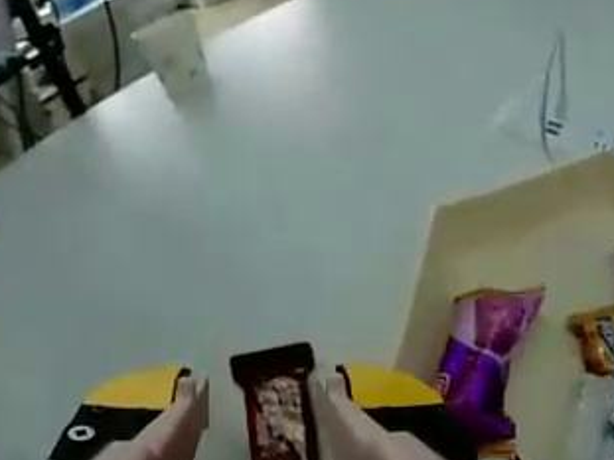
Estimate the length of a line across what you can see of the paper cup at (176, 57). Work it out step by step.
Actual size ~ 5.4 cm
Endpoints: (155, 68), (199, 46)
Size in pixels = sqrt((199 - 155)**2 + (68 - 46)**2) = 49 px
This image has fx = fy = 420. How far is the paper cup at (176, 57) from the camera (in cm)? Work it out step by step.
Distance from the camera = focal length * actual size / size in pixels = 420 * 5.4 / 49 = 46.3 cm
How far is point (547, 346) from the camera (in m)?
0.134
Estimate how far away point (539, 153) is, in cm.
23.1
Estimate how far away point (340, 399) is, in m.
0.088
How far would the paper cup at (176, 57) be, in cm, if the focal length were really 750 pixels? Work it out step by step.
Distance from the camera = focal length * actual size / size in pixels = 750 * 5.4 / 49 = 82.7 cm
